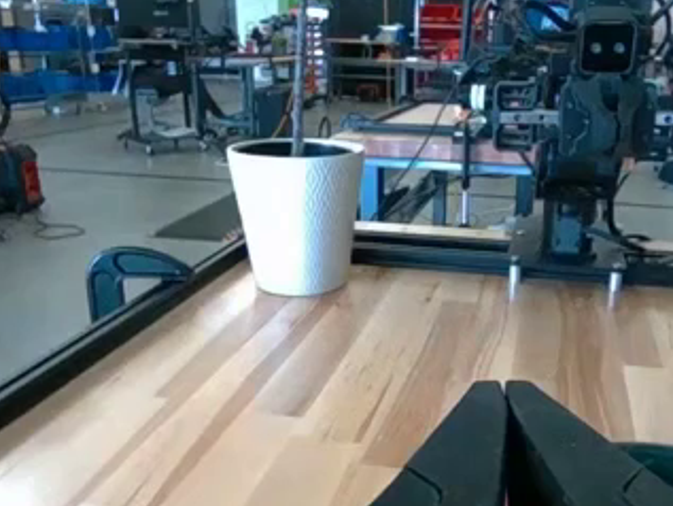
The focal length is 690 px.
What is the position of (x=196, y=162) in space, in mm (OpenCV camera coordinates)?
(-1134, -742, 6054)

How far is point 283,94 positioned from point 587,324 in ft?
17.384

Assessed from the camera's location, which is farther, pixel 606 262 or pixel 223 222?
pixel 223 222

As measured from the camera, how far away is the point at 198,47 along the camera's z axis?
5568 mm

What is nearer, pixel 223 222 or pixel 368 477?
pixel 368 477

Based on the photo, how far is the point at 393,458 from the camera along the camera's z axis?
0.425 meters

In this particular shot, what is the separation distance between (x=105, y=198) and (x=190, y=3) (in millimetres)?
1578

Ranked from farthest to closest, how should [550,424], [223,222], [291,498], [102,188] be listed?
[102,188] > [223,222] > [291,498] > [550,424]

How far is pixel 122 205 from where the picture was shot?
5.135 metres

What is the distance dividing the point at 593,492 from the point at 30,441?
0.470 meters

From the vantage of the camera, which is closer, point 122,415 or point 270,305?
point 122,415

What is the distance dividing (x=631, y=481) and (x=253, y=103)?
229.67 inches

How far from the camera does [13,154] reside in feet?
15.806

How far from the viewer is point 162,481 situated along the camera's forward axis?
0.418 m

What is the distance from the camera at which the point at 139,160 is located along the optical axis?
606.2 centimetres

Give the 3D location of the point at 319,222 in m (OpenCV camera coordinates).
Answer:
(-0.014, -0.029, 0.685)

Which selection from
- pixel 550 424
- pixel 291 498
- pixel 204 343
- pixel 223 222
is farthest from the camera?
pixel 223 222

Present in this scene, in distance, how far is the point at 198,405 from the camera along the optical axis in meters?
0.504

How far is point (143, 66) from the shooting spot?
5.838 metres

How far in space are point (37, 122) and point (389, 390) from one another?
6.562 metres

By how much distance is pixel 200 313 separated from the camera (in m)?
0.673

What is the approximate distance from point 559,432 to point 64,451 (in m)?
0.435

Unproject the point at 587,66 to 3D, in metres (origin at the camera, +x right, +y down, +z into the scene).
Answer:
(0.209, -0.155, 0.557)
